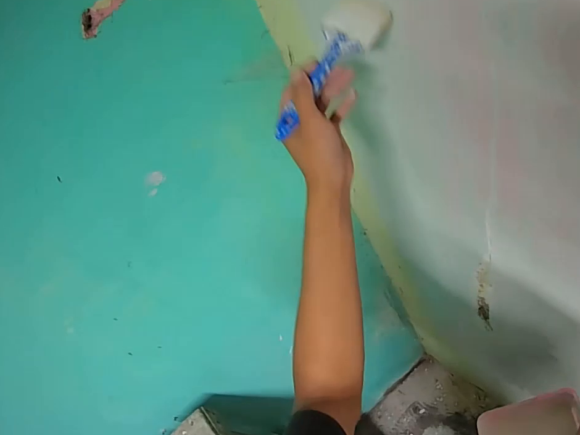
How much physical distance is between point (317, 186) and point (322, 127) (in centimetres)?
6.2

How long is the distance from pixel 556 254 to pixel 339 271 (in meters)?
0.31

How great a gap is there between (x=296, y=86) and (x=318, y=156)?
78 millimetres

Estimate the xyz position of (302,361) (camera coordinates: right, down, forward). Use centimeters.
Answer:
(0.9, 15.8, 40.2)

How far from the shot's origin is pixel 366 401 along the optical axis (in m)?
1.40

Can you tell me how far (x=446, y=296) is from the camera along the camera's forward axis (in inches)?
33.44

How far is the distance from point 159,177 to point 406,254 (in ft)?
1.91

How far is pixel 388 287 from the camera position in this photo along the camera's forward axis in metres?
1.08

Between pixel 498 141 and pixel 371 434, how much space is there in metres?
1.49

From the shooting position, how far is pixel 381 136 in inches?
22.75

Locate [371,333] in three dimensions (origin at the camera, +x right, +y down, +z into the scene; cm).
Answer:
(25.1, 36.7, 114.8)

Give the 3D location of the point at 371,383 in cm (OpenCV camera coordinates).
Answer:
(28.6, 63.0, 131.6)

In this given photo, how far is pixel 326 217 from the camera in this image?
15.61 inches

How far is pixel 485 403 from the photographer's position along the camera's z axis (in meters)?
1.26

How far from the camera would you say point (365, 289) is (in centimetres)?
104.3

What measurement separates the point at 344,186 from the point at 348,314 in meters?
0.14

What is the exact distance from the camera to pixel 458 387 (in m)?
1.39

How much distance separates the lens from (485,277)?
632 mm
